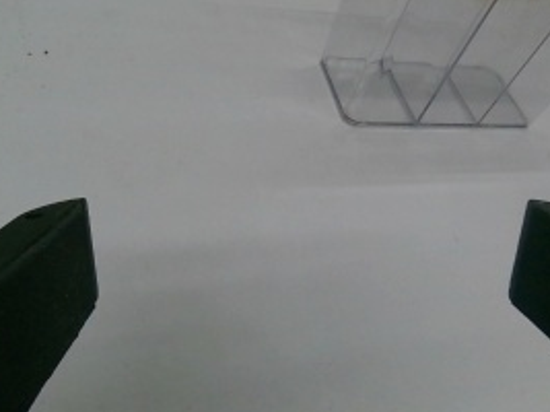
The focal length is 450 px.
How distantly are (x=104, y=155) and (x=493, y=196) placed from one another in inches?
7.81

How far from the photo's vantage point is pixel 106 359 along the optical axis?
15.0cm

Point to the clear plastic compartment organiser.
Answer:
(464, 52)

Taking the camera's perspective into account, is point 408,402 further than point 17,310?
Yes

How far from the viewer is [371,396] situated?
16.2 centimetres

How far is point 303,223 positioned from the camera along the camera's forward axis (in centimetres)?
20.2

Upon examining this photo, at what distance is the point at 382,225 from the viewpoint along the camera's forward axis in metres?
0.21

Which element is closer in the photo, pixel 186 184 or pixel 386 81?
pixel 186 184

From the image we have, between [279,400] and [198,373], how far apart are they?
2.9cm

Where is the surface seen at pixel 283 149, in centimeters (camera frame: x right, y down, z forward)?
(0.4, -2.9, 22.6)

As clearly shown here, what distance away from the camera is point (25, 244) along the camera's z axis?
0.233ft

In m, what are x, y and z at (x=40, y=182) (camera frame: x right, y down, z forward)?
(-0.097, -0.010, 0.184)

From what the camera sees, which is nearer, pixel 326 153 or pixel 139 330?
pixel 139 330

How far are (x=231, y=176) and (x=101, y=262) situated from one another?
0.229ft

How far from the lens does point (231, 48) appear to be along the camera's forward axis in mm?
266

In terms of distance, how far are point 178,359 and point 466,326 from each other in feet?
0.39

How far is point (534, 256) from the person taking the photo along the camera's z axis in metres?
0.09

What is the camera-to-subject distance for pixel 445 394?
0.17 m
